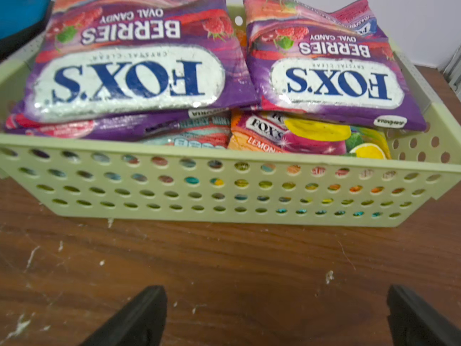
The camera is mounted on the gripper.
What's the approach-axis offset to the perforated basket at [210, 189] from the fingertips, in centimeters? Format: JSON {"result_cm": 7.1}
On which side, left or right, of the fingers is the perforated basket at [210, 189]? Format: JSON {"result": "left"}
